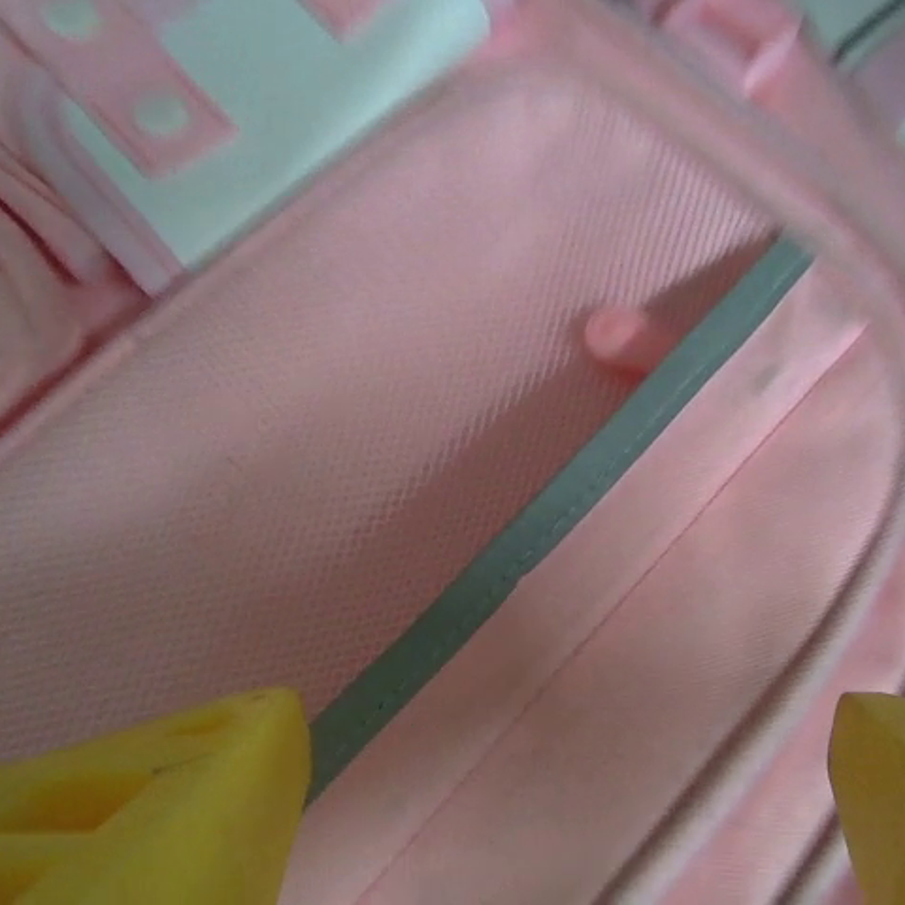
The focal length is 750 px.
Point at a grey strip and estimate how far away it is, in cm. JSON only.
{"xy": [379, 692], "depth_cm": 12.9}
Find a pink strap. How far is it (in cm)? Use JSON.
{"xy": [102, 55], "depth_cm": 17.5}
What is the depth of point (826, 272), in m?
0.163
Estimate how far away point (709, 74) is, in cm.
18.7
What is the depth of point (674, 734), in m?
0.135
